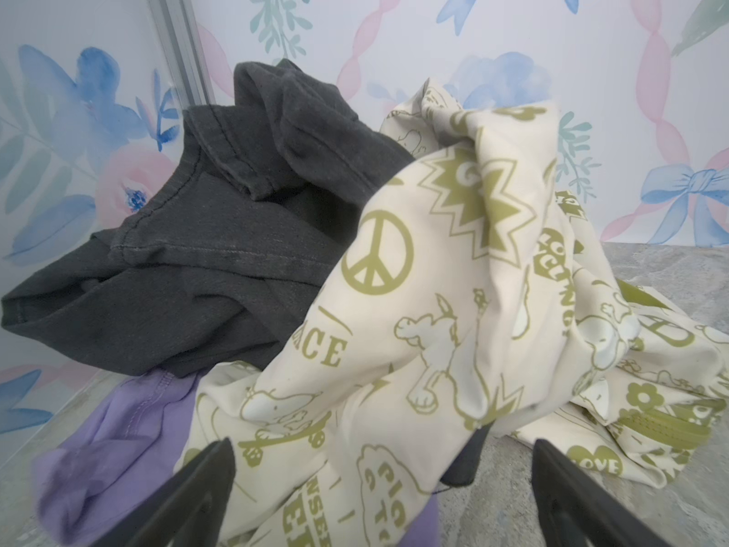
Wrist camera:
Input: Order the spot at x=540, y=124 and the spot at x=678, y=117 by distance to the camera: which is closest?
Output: the spot at x=540, y=124
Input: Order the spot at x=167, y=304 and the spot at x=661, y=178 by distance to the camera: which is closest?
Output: the spot at x=167, y=304
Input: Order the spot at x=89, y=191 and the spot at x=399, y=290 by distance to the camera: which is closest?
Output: the spot at x=399, y=290
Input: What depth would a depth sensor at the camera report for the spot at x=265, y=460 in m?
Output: 0.143 m
